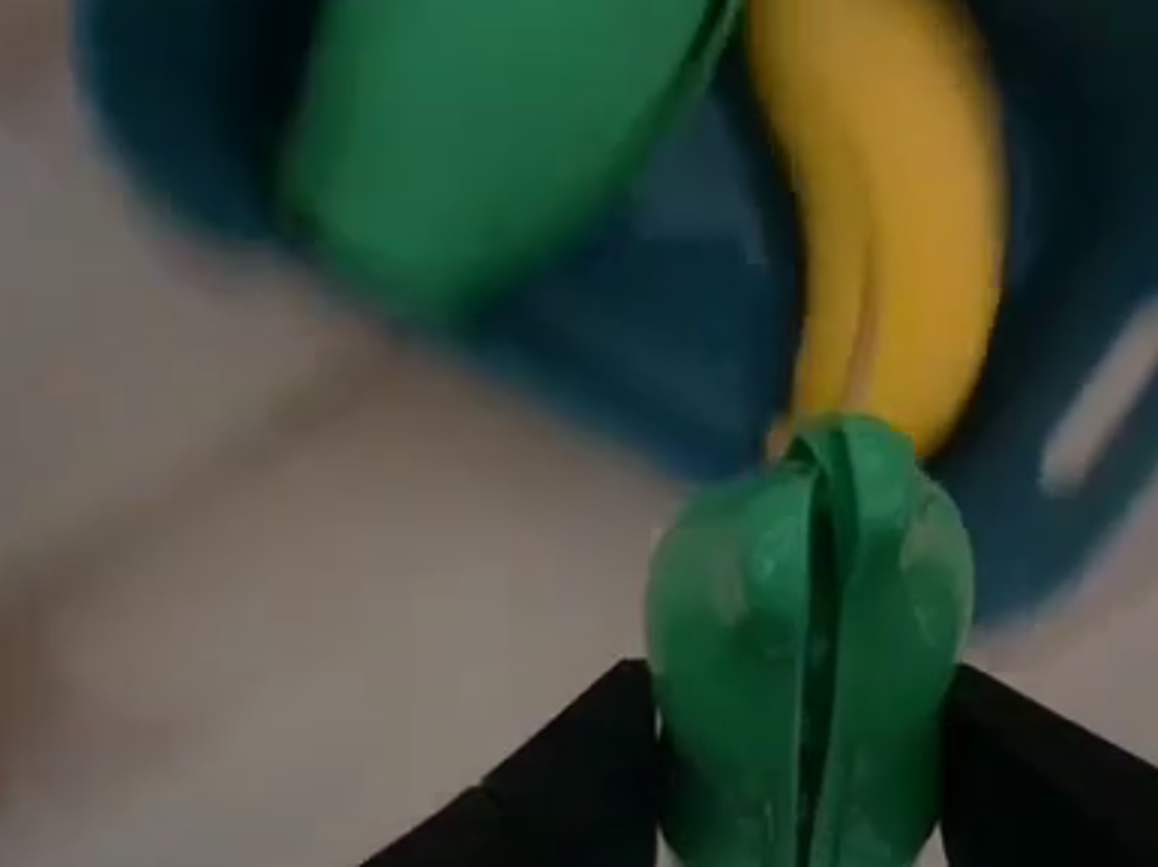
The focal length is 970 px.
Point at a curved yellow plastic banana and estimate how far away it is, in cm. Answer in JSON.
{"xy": [868, 64], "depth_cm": 15.3}
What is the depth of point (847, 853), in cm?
9.7
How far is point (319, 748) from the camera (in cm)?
20.7
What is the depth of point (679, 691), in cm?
9.5
